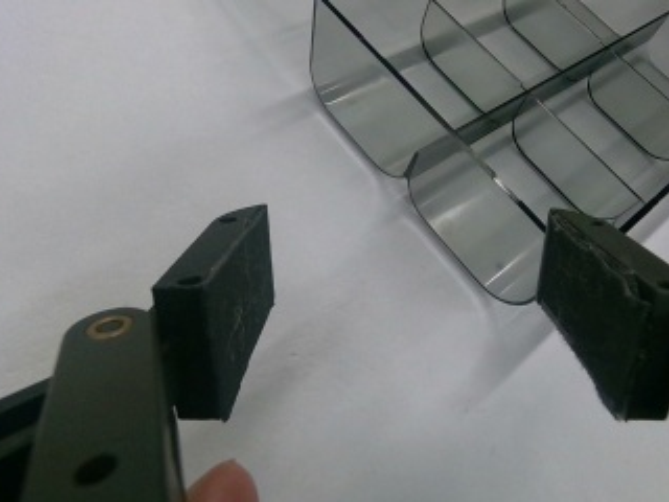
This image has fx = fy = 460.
[request] how far away is point (x=502, y=461) from the camera in this shot
[reply] 13.6 cm
[request] How far away from the viewer does point (x=437, y=396) sit?
[reply] 14.3 cm
[request] Taking point (x=164, y=454) as the reference, how far behind it is point (x=571, y=88) in depth?
[reply] 15.7 cm
[request] In this picture, how far from the camera is point (x=460, y=272)?
[reply] 16.3 cm
[request] Taking depth into account, what's the distance between point (x=164, y=454) and point (x=281, y=183)?
[reply] 12.6 cm
[request] In this picture, how far from the camera is point (x=281, y=183)?
[reply] 17.0 cm
[request] What is the depth value of point (x=26, y=201)?
[reply] 15.5 cm
